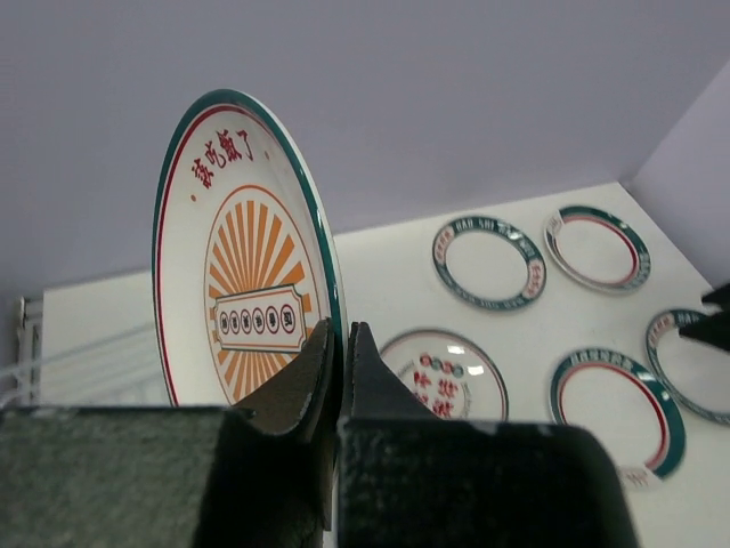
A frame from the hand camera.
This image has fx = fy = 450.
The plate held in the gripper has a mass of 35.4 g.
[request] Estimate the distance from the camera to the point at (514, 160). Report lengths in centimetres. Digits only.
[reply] 76.7
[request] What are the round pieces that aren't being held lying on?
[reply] They are lying on a white tabletop.
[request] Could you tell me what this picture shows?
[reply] A dark gripper holds up a decorated round plate, with several more round, rimmed pieces lying on a white surface behind it.
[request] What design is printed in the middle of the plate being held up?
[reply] Orange sunburst rays
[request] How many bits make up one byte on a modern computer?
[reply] Eight bits
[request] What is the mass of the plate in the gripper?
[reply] 35.4 g
